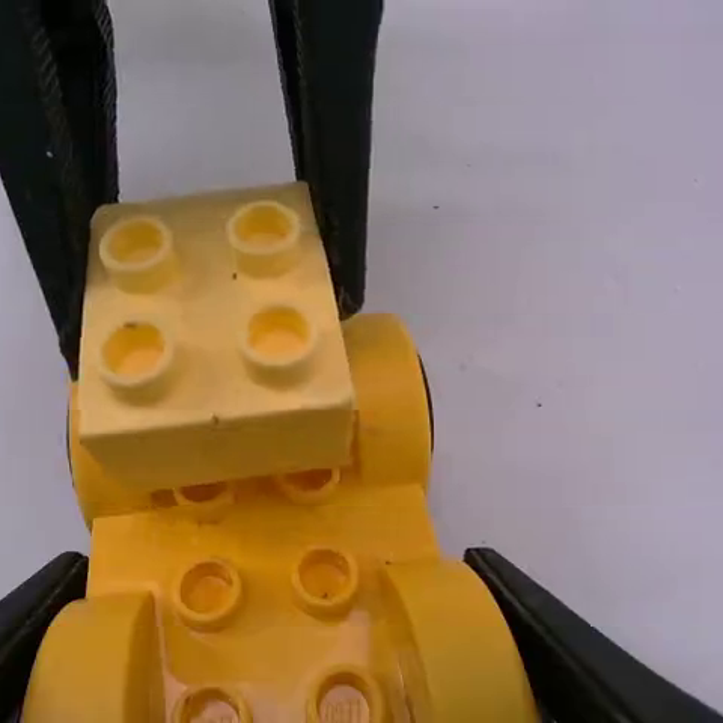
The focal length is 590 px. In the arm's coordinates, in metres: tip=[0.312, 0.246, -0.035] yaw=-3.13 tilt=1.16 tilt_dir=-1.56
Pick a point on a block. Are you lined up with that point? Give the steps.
Block: at (210, 323)
Going straight down, the gripper lands at: (283, 585)
Error right in the image ~ -0.008 m
Error up in the image ~ 0.018 m
Image right, in the arm's axes = (cos(yaw), sin(yaw)) = (cos(-3.13), sin(-3.13)) = (-1.000, -0.012)
Image up, in the arm's axes = (-sin(yaw), cos(yaw)) = (0.012, -1.000)
Move = error right * image right + error up * image up = -0.008 * (-1.000, -0.012) + 0.018 * (0.012, -1.000) = (0.008, -0.018) m
Target = tip + move = (0.312, 0.246) + (0.008, -0.018) = (0.320, 0.228) m
Length of the move = sqrt(0.008**2 + (-0.018)**2) = 0.01970 m
Lined up (within 0.02 m)? 0.01970 < 0.02, so yes
